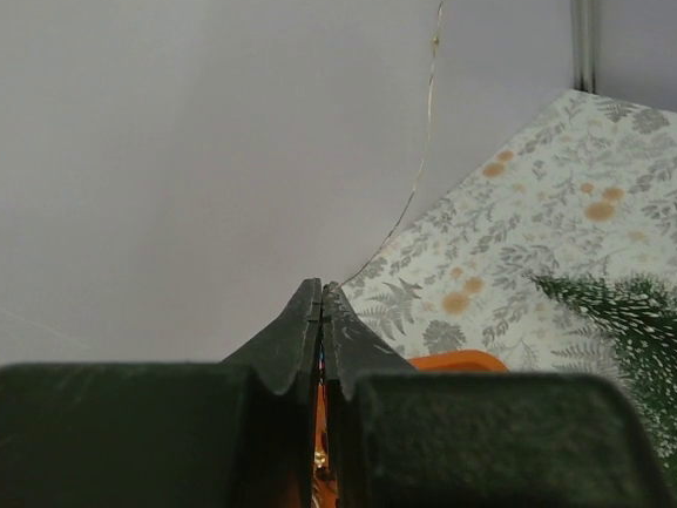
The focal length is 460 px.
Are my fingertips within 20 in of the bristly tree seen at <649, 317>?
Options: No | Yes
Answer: Yes
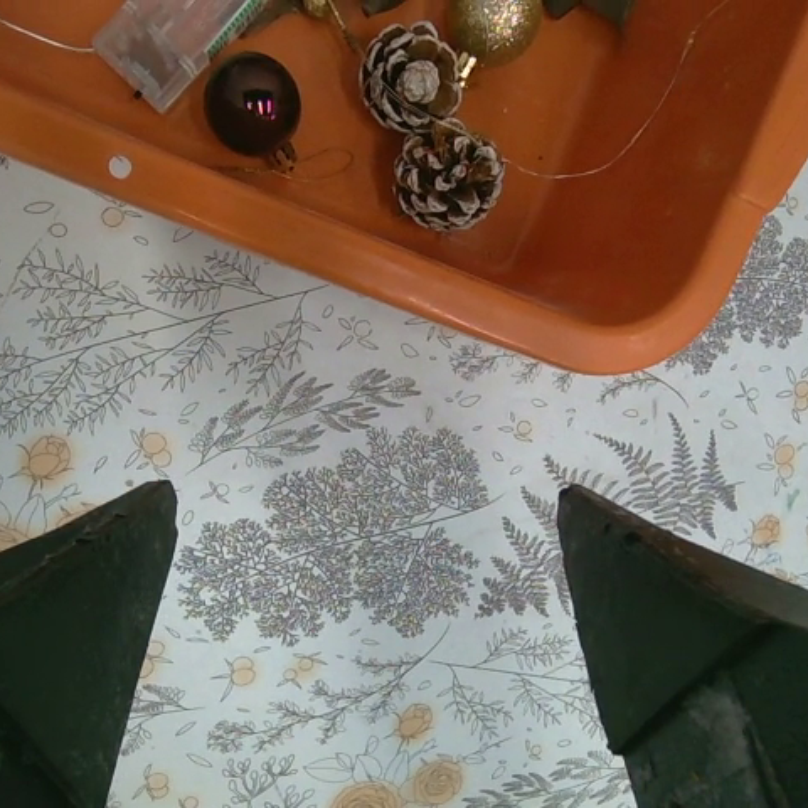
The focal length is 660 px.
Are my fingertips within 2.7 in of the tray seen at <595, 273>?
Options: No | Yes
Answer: No
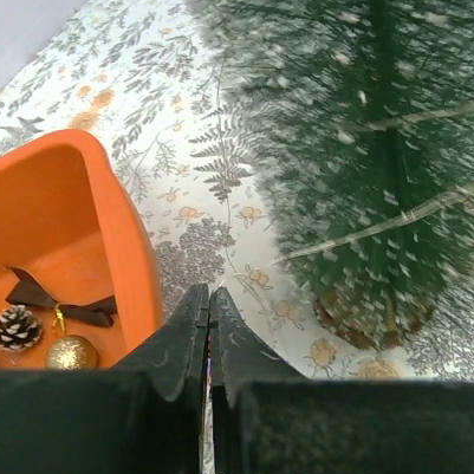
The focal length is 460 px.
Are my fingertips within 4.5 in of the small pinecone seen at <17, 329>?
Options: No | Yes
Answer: No
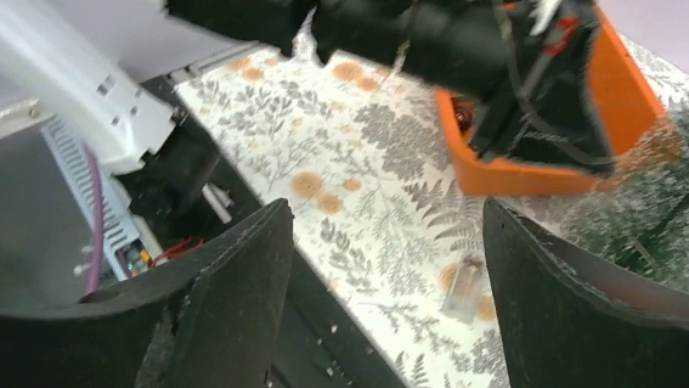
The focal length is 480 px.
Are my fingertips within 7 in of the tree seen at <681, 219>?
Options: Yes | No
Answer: No
